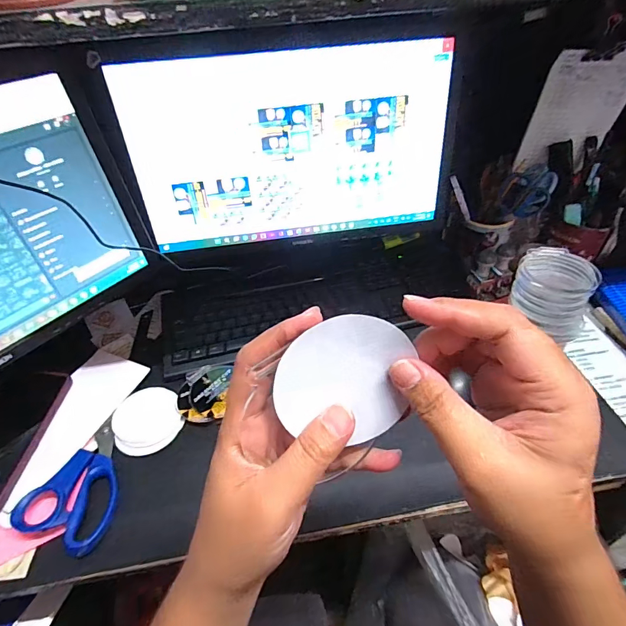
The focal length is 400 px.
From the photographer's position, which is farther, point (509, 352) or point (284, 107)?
point (284, 107)

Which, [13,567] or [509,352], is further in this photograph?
[13,567]

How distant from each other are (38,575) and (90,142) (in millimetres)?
455

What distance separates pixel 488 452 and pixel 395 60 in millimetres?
498

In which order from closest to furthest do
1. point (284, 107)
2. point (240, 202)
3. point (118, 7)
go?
point (118, 7) < point (284, 107) < point (240, 202)

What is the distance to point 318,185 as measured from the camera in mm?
560

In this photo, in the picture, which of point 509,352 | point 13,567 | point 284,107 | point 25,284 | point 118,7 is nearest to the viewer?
point 509,352

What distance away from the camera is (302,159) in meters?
0.538

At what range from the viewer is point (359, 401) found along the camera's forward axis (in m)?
0.204

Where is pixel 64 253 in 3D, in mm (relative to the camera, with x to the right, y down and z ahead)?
(-291, -70, 466)

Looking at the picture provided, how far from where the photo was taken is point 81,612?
58.5 cm

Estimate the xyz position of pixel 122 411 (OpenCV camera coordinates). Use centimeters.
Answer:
(-22.9, 11.8, 48.0)

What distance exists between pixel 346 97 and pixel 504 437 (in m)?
0.471

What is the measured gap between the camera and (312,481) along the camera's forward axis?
0.601 ft

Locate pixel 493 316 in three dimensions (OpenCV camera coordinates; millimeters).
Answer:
(76, 2, 169)

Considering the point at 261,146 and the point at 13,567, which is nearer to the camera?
the point at 13,567

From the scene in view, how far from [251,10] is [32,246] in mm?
355

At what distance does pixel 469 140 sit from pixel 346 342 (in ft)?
1.871

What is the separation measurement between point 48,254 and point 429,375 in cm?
45.7

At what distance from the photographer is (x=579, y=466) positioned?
0.164 metres

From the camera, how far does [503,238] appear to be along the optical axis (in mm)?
620

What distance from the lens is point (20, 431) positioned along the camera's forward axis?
0.515 m

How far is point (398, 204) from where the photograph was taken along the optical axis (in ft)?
1.947
